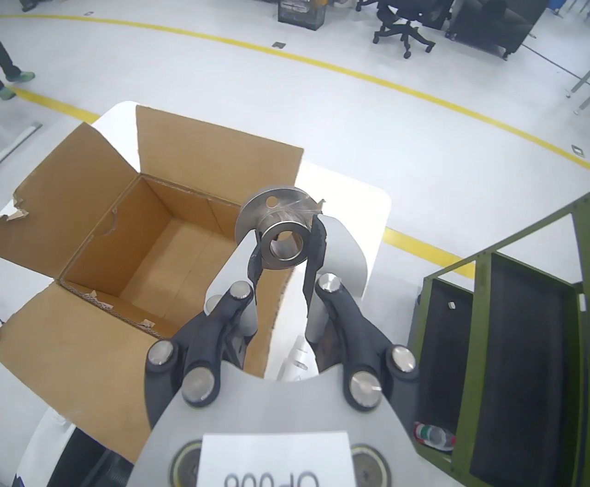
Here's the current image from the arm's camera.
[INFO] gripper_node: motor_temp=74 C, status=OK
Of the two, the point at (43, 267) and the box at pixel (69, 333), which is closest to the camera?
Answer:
The box at pixel (69, 333)
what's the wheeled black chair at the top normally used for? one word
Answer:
Sitting
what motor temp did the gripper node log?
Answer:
The gripper node logged a motor temp of 74 °C.
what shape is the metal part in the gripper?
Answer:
It's a round flange with a hollow cylindrical collar.
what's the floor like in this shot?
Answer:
It's a light grey, smooth floor with yellow lines on it.
